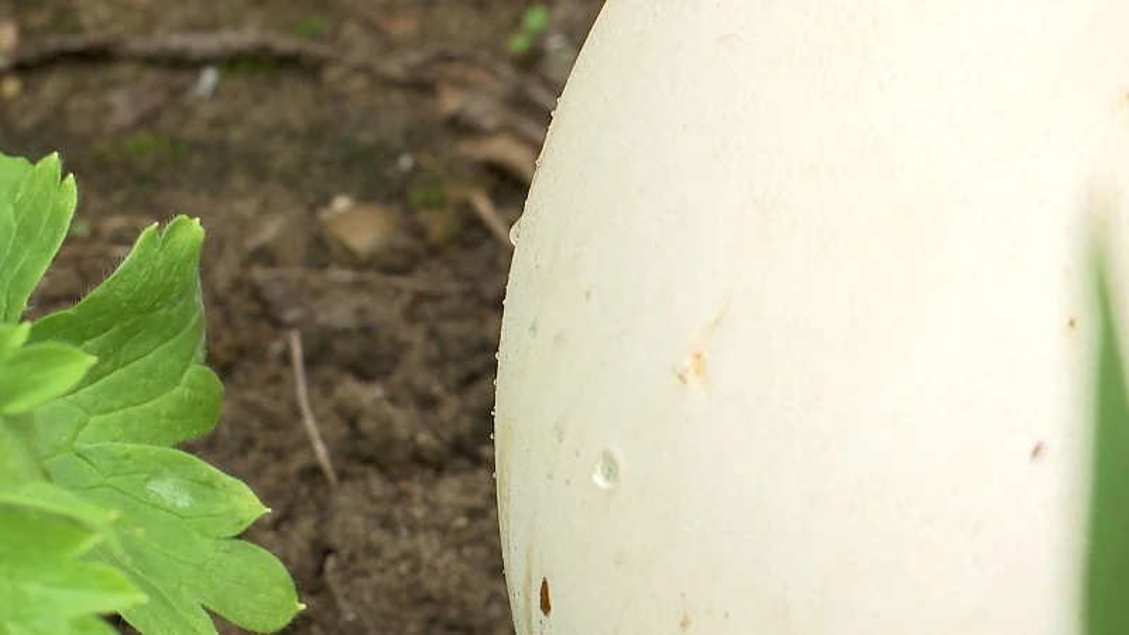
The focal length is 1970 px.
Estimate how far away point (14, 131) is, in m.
0.252
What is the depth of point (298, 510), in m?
0.198
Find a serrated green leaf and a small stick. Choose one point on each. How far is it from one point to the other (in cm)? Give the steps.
Serrated green leaf: pixel (137, 350), depth: about 15.0 cm
Small stick: pixel (361, 278), depth: about 23.0 cm
Gap across the image: about 1.1 cm
Depth gap = 23.0 - 15.0 = 8.0 cm
Total distance = sqrt(gap across the image^2 + depth gap^2) = sqrt(1.1^2 + 8.0^2) = 8.1 cm
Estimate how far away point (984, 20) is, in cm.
12.5
